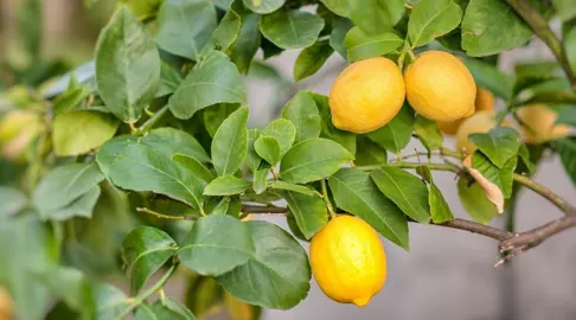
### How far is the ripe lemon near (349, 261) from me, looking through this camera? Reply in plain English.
The camera sees the ripe lemon near (349, 261) at a depth of 883 millimetres.

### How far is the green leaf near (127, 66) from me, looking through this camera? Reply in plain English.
The camera sees the green leaf near (127, 66) at a depth of 975 millimetres.

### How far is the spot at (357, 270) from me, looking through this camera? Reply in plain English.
The camera sees the spot at (357, 270) at a depth of 883 millimetres.

